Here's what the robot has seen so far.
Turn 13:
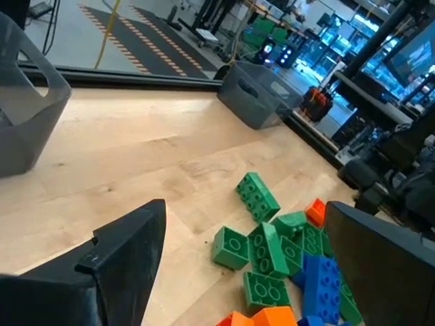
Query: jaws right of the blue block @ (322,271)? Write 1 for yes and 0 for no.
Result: 0
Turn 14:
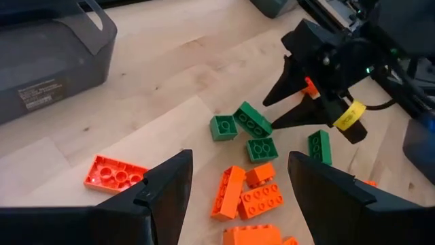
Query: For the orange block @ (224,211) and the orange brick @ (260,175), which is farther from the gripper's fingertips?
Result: The orange brick
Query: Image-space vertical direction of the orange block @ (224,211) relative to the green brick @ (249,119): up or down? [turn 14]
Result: Down
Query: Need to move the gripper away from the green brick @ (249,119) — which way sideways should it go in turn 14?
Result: Left
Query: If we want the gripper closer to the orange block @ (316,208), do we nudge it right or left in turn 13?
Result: Right
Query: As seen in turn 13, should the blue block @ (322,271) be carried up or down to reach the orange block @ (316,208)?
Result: Up
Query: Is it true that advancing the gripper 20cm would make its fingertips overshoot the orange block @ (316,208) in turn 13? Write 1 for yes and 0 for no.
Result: 0
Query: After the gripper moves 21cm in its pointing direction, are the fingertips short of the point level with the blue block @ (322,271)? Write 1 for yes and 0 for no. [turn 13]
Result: 0
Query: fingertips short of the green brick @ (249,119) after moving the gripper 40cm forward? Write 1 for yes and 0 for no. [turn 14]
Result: 0
